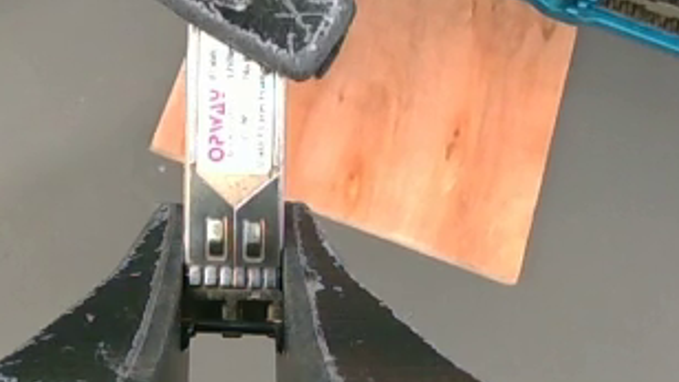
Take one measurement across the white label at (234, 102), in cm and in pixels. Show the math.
Actual span ~ 1.2 cm
Edges: (190, 102), (278, 102)
Apparent span = 278 - 190 = 88 px
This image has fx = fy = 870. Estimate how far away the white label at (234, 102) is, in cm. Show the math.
Depth = focal length * actual span / apparent span = 870 * 1.2 / 88 = 11.9 cm
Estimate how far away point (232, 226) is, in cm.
12.2
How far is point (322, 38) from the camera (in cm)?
11.2
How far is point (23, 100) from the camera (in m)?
0.477
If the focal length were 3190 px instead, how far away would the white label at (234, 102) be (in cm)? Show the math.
Depth = focal length * actual span / apparent span = 3190 * 1.2 / 88 = 43.5 cm
